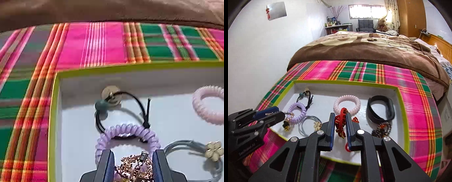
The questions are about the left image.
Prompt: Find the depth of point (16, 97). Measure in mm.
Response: 219

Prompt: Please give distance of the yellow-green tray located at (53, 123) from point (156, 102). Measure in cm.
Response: 10.9

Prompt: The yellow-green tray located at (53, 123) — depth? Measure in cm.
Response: 15.9

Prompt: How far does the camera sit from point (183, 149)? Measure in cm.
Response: 16.8

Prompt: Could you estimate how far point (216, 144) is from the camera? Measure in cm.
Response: 15.1

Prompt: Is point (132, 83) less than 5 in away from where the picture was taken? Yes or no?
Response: no

